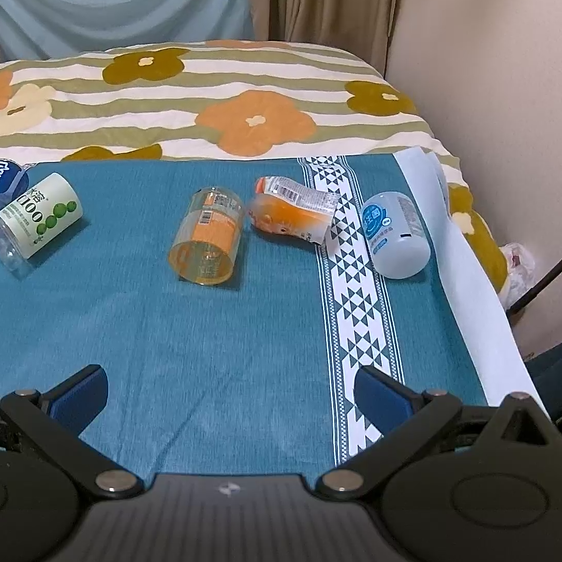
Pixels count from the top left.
right or left: where does the crumpled orange cup at [292, 210] have to go to get to the teal cloth at [130, 332]?
Answer:
left
With the pale blue-white cup at [393, 233] as the reference, is the teal cloth at [130, 332] to its left or right in the image?
Answer:
left
Going by the picture alone, is the teal cloth at [130, 332] up or down from the pale blue-white cup at [393, 233]? One word.
Answer:
down
